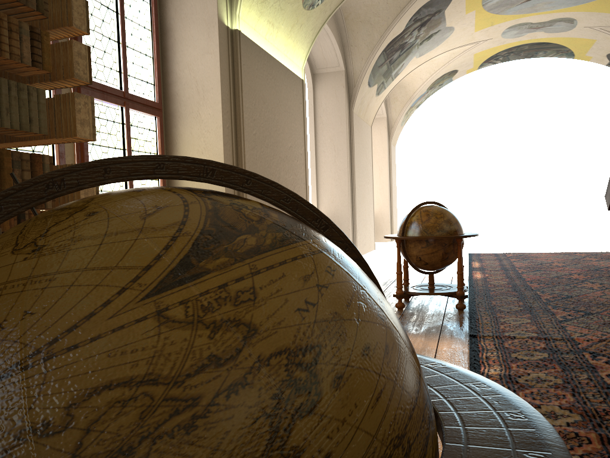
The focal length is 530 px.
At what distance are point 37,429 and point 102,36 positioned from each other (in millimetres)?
6593

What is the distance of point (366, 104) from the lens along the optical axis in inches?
643

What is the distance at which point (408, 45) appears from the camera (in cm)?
1581

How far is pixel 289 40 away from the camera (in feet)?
31.2

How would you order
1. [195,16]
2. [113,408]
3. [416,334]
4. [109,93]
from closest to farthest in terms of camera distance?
[113,408], [416,334], [109,93], [195,16]

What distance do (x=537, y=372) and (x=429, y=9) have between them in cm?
1249

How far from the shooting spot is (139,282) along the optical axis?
61 cm

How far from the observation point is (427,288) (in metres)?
7.26

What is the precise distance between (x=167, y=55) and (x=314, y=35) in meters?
3.96

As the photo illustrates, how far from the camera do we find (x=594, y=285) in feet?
27.4

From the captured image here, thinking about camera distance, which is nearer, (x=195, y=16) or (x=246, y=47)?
(x=195, y=16)

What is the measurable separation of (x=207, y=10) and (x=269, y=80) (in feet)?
5.82

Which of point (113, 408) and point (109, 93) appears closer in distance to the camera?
point (113, 408)

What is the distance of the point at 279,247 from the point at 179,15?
24.5ft

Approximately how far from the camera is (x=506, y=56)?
851 inches

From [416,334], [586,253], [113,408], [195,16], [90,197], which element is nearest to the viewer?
[113,408]

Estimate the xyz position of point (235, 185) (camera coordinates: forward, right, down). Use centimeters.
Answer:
(96, -13, -10)

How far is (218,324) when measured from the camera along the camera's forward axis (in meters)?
0.59

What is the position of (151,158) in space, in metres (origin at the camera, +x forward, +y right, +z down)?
(0.89, -0.26, -0.14)

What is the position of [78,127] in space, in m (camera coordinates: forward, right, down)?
(3.14, -1.34, -0.66)

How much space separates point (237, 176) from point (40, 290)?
44 centimetres

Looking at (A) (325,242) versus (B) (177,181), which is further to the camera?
(B) (177,181)

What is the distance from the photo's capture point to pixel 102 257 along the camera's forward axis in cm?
63
